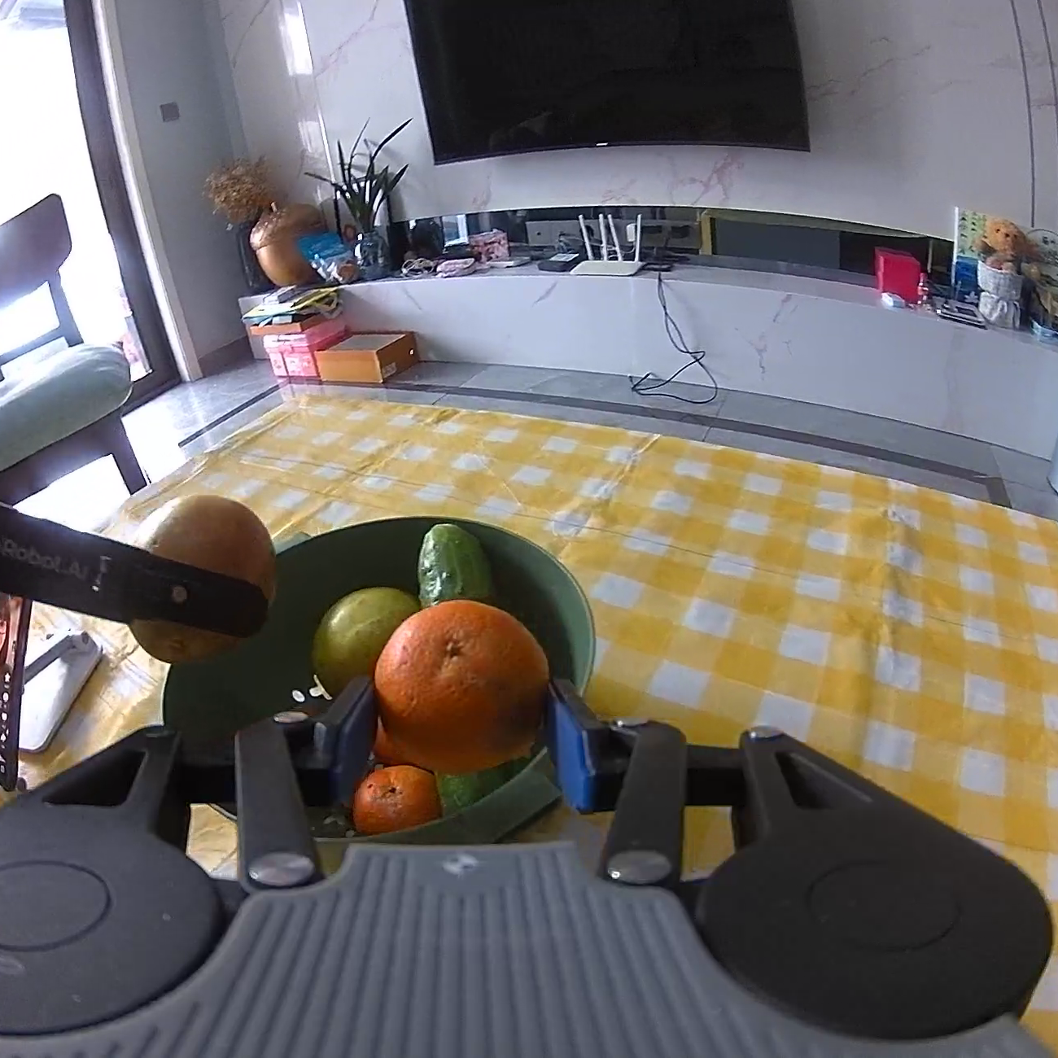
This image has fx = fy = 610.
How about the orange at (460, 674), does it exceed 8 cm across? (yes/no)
no
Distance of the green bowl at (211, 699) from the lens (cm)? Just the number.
28
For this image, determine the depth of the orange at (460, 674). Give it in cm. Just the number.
14
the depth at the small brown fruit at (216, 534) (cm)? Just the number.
20
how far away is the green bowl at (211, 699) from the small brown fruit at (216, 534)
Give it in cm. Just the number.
12
